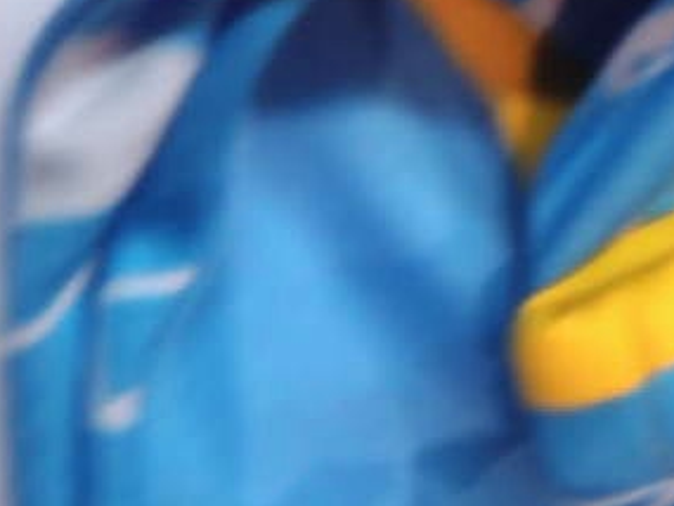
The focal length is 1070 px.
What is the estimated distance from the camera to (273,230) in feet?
0.379

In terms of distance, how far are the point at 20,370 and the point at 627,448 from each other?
6.3 cm

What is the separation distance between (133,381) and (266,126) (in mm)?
30

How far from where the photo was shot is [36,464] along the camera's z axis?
4.17 inches

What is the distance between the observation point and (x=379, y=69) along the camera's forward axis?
4.62 inches

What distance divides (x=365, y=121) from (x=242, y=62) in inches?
0.78

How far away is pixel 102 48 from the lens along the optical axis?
0.100 meters

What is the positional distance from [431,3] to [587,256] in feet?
0.108

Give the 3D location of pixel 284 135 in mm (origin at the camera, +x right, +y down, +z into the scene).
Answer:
(-6, -12, 114)

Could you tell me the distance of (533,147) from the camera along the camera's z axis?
125 millimetres

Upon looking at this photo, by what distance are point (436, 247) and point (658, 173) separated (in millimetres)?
26

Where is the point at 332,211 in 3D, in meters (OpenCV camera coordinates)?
(-0.001, -0.005, 0.118)

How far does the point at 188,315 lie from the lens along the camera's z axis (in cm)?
11.2

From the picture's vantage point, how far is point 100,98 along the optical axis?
0.103m

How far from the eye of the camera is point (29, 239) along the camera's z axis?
0.102m

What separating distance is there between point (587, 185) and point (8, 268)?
6.0 centimetres

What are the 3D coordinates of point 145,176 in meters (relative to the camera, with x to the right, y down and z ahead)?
(-0.019, -0.008, 0.106)

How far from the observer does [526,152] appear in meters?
0.125
